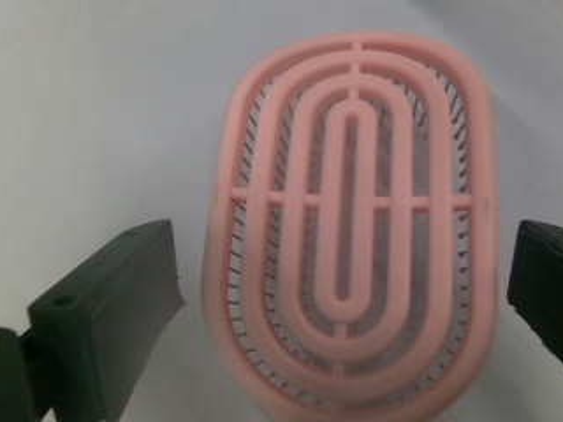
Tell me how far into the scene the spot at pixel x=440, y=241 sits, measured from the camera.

I'd say 4 in.

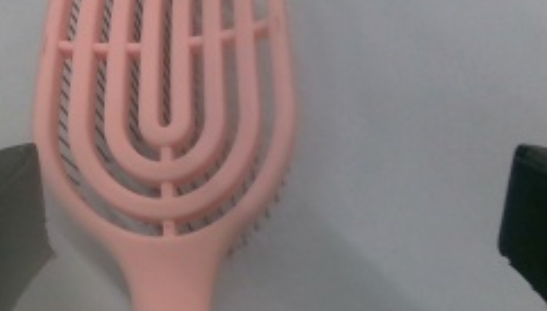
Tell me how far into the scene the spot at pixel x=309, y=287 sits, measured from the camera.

I'd say 6 in.

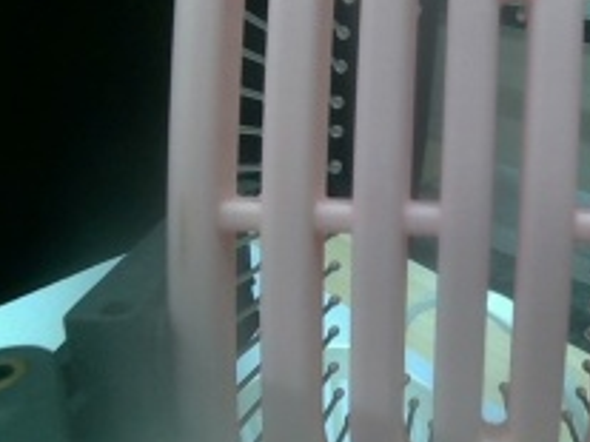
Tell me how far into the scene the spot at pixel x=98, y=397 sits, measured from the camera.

I'd say 3 in.

